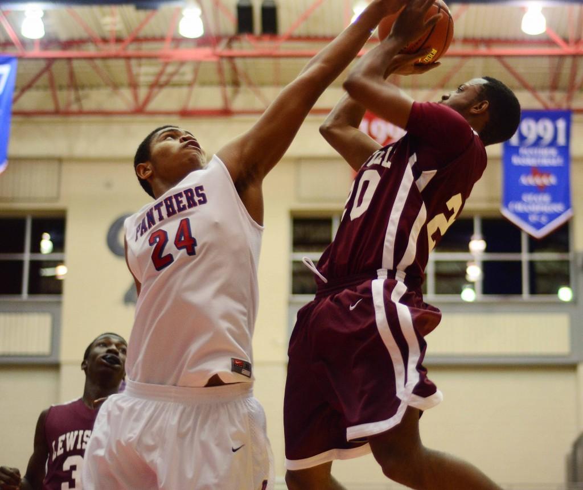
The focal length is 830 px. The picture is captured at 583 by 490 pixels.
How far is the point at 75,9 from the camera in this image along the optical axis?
15.3 meters

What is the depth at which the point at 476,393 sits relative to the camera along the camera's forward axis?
602 inches

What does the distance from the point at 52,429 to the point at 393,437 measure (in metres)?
3.22

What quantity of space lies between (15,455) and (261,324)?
5.26 meters

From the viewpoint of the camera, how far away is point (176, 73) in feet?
53.9

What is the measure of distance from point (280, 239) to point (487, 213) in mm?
4007

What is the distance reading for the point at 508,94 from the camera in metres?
3.66

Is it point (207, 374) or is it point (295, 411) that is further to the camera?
point (295, 411)

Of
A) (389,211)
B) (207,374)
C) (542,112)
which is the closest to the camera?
(207,374)

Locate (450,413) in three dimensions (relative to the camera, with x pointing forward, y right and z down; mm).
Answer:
(15266, 2921, 3105)

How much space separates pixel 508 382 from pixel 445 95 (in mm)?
12478

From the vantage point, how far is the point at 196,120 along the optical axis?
16.3m

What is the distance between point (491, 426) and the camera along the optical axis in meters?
15.1

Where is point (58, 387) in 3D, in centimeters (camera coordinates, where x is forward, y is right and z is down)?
(1585, -445, 272)

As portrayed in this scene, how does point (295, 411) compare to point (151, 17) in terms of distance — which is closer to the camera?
point (295, 411)

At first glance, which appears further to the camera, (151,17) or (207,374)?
(151,17)

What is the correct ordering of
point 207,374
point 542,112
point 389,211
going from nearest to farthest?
point 207,374
point 389,211
point 542,112

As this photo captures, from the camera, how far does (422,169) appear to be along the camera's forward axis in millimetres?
3379

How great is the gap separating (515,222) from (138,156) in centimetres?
1180

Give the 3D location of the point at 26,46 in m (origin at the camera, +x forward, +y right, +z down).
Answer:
(16.80, -5.37, -4.03)

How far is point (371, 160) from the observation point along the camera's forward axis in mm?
3568

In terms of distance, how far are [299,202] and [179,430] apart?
44.4 ft

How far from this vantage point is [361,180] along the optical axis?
11.5 ft
